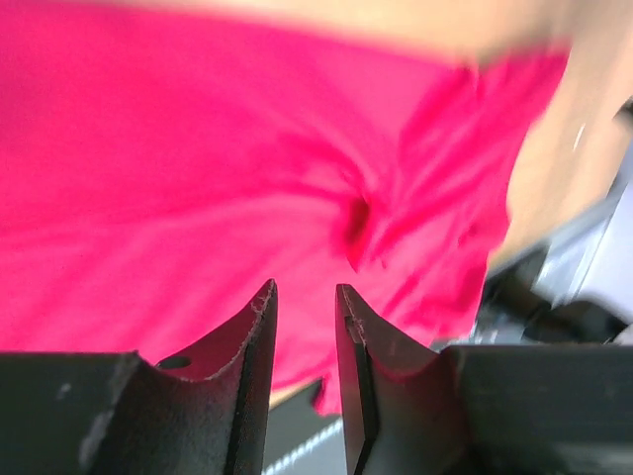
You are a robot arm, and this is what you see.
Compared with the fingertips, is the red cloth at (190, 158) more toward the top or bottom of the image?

The red cloth at (190, 158) is closer to the top edge than the fingertips.

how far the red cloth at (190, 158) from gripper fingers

About 12.1cm straight-line.

